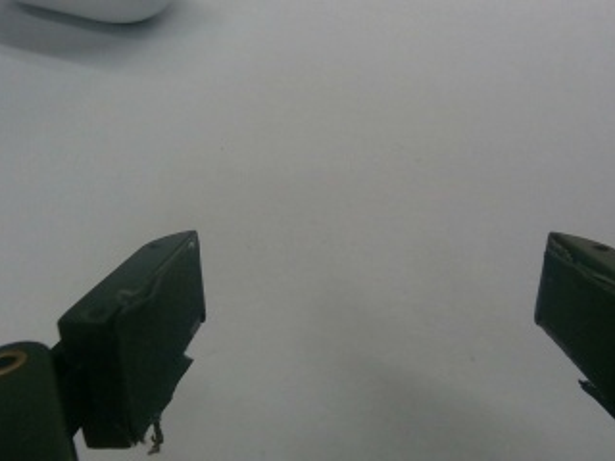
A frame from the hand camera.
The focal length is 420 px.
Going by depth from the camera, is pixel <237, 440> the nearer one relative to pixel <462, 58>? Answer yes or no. yes
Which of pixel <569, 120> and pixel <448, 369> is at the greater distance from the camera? pixel <569, 120>
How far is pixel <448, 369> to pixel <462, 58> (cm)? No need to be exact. about 19 centimetres
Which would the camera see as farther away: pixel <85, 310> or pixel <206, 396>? pixel <206, 396>
